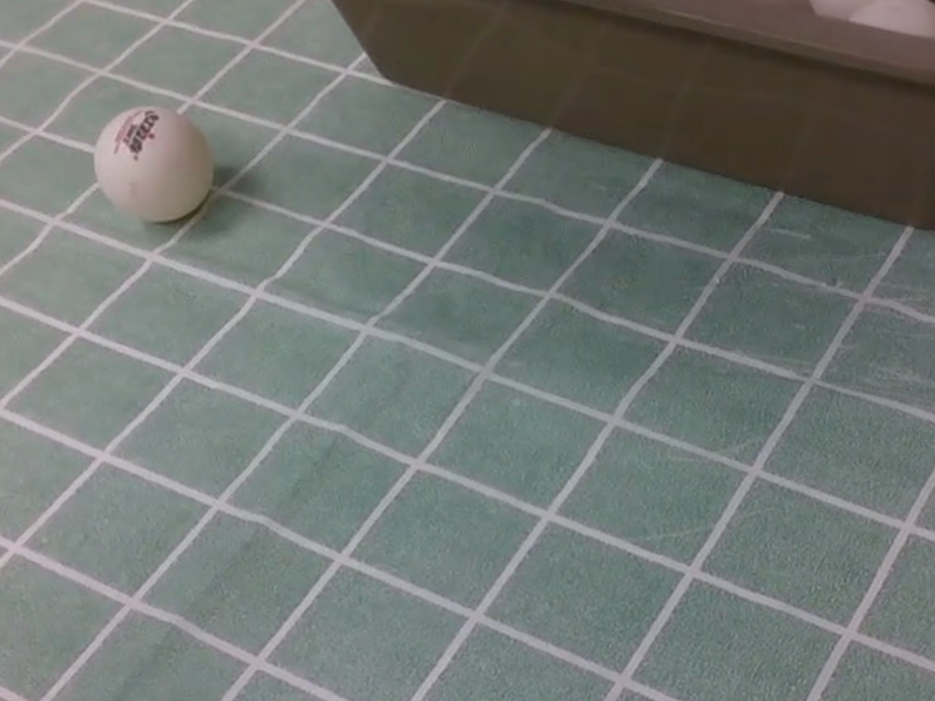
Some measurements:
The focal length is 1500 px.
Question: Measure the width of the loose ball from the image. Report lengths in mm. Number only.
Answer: 43

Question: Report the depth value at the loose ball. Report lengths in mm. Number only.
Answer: 547

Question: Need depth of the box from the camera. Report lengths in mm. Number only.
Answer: 457

